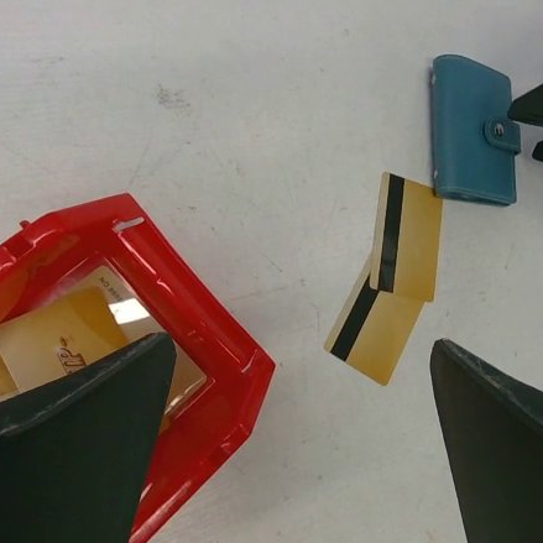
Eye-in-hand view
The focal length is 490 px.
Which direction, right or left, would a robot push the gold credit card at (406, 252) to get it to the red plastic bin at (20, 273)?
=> Left.
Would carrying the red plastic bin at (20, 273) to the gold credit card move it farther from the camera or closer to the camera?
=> Farther.
